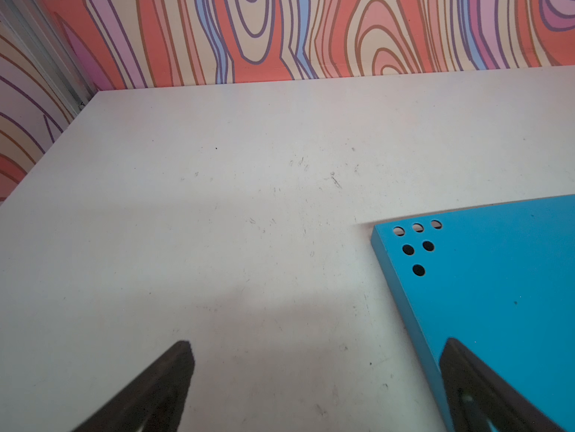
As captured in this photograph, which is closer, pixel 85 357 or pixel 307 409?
pixel 307 409

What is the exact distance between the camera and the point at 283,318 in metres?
0.165

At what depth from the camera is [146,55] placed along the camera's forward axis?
385 millimetres

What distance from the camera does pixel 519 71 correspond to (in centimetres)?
34.9

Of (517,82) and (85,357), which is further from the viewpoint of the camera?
(517,82)

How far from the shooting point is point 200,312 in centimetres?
17.4

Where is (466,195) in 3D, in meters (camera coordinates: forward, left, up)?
(0.214, -0.165, 0.018)

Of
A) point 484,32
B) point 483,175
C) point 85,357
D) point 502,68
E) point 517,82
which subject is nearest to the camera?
point 85,357

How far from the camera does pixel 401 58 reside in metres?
0.385

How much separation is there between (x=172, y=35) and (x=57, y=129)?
20.3 cm

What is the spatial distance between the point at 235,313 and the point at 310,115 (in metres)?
0.235

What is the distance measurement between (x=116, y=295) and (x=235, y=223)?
0.307 feet

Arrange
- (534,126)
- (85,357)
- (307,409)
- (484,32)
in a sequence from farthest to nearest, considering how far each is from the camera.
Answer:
(484,32)
(534,126)
(85,357)
(307,409)

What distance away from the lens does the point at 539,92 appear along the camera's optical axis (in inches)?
12.23

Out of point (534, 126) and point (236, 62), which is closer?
point (534, 126)

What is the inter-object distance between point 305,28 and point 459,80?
0.777 ft

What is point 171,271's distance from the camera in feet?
0.640

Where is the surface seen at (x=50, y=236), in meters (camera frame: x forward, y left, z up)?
(0.228, 0.195, -0.016)

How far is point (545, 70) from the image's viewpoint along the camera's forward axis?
1.145 feet

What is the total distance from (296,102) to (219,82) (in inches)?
5.95

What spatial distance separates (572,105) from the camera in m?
0.287

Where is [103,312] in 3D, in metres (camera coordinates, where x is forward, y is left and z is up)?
(0.181, 0.123, -0.061)

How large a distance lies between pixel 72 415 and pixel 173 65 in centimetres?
40.2
